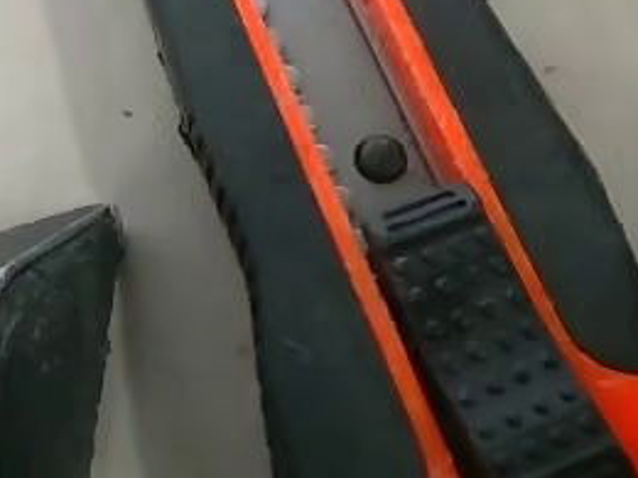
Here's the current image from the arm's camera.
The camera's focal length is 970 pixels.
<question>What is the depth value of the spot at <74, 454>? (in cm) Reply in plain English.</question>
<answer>Roughly 8.7cm.</answer>
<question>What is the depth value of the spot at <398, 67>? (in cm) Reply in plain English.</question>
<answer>Roughly 9.6cm.</answer>
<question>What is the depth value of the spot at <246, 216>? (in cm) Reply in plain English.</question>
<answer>Roughly 8.9cm.</answer>
